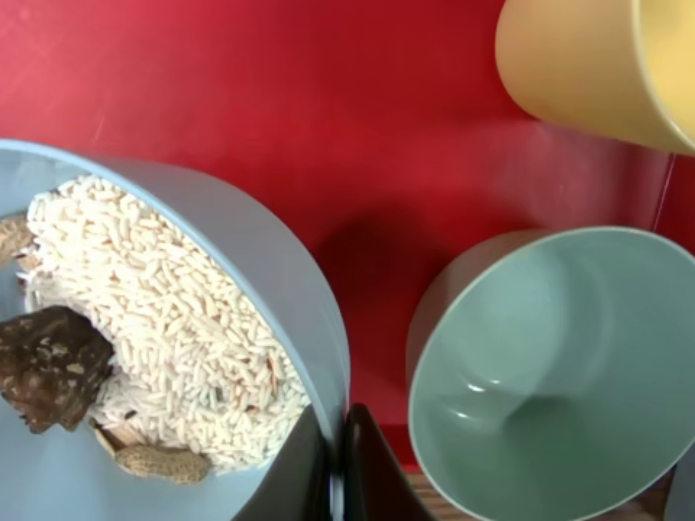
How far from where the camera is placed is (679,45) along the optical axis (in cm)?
15.0

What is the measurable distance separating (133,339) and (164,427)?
0.096ft

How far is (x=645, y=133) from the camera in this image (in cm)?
11.3

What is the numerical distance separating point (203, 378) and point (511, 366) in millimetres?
137

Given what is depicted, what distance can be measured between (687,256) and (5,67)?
0.756 feet

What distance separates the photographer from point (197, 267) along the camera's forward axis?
12.7cm

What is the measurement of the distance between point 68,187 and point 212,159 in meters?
0.054

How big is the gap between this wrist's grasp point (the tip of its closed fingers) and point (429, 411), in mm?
104

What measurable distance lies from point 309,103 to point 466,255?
0.268 ft

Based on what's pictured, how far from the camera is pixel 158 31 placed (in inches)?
6.09

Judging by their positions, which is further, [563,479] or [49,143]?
[563,479]

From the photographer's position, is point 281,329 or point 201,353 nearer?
point 281,329

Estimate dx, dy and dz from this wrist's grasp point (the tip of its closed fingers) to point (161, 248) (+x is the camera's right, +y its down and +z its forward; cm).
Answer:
(-4.9, -3.7, 3.3)

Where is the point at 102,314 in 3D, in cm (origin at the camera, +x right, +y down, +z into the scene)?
(-7.2, 1.6, 13.6)

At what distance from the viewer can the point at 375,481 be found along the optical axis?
2.44 inches

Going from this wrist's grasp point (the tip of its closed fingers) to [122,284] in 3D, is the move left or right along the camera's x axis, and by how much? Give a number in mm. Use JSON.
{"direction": "left", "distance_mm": 62}

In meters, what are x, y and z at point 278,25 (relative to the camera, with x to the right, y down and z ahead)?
(-0.023, -0.080, 0.159)

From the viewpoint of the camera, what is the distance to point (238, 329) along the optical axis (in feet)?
0.430

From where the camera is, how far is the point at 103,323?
0.448ft

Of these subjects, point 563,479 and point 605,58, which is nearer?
point 605,58

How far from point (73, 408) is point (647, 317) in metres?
0.206

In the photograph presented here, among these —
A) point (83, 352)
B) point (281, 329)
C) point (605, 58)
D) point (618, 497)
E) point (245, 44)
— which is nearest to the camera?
point (281, 329)

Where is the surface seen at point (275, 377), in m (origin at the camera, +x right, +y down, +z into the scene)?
(-0.020, 0.032, 0.129)

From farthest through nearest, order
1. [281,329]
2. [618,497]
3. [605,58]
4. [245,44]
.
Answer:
1. [618,497]
2. [245,44]
3. [605,58]
4. [281,329]

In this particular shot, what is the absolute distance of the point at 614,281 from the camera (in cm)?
18.9

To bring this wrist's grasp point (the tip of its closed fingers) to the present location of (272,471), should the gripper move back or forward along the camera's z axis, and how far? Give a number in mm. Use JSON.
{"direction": "back", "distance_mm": 30}

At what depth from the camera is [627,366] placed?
0.653 ft
